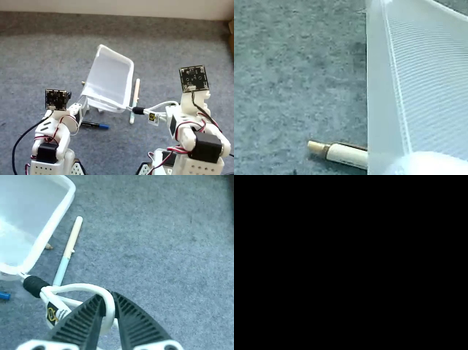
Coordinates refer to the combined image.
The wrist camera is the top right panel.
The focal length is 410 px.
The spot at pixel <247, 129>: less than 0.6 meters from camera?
yes

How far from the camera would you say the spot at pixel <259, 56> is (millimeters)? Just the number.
299

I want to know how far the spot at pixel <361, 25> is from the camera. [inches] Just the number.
13.0

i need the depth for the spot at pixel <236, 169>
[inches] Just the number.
9.2

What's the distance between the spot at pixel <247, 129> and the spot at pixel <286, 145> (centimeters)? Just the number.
2.9

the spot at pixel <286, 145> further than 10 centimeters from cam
yes

